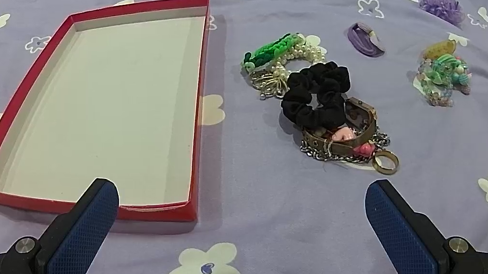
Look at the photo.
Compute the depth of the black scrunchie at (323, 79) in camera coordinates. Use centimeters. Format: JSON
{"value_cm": 26.1}
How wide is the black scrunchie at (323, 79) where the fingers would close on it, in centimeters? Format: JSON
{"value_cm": 5.1}
